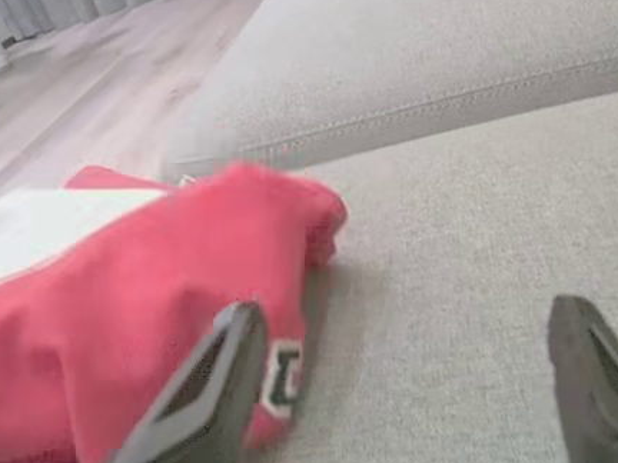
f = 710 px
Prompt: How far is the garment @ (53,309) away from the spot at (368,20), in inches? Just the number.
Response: 21.0

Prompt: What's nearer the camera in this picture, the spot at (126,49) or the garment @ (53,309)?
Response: garment @ (53,309)

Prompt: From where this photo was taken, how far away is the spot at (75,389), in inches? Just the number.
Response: 6.9

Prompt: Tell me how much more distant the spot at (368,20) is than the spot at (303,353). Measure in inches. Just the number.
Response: 16.5

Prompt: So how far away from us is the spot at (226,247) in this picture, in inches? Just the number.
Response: 9.0

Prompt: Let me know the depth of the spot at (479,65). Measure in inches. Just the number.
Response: 21.5

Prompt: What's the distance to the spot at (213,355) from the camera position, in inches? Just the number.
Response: 3.9

